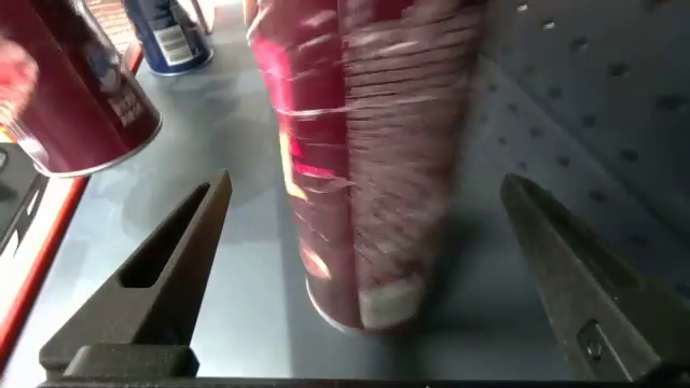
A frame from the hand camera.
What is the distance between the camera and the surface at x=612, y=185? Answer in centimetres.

15.8cm

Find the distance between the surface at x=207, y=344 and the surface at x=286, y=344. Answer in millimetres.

41mm

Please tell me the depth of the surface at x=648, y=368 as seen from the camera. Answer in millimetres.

64mm

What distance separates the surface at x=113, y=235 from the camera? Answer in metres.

0.231m

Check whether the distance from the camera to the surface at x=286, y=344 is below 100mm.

no

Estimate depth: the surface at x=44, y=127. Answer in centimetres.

16.4cm

